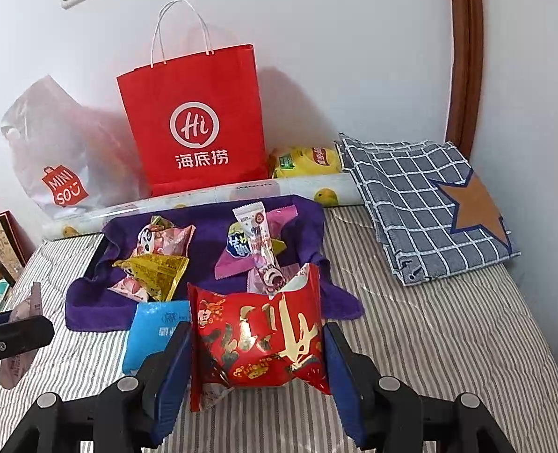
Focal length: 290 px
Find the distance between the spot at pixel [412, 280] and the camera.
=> About 33.6 centimeters.
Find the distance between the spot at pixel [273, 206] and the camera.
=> About 46.6 centimeters.
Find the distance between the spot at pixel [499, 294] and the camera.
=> About 32.8 centimeters.
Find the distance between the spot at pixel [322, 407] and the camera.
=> About 23.9 centimeters.
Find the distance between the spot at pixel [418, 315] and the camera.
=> About 31.7 centimeters.
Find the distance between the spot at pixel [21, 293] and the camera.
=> About 36.5 centimeters.
